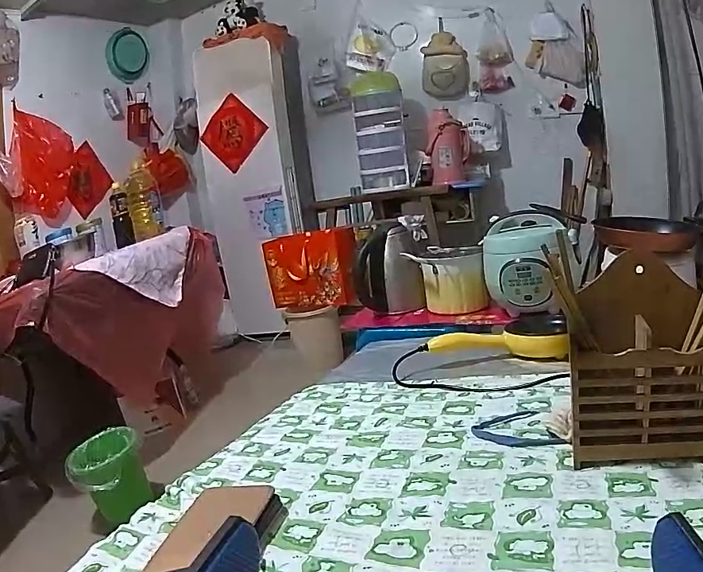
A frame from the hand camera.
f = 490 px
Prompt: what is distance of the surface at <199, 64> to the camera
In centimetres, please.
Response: Approximately 252.2 centimetres.

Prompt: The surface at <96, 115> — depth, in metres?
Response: Approximately 2.501 metres.

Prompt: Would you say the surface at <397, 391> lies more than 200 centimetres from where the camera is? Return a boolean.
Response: False

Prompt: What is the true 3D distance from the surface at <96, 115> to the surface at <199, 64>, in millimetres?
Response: Approximately 667 millimetres.

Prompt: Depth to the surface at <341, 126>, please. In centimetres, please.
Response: Approximately 267.3 centimetres.

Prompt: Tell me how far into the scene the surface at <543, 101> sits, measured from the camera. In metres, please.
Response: Approximately 2.278 metres.

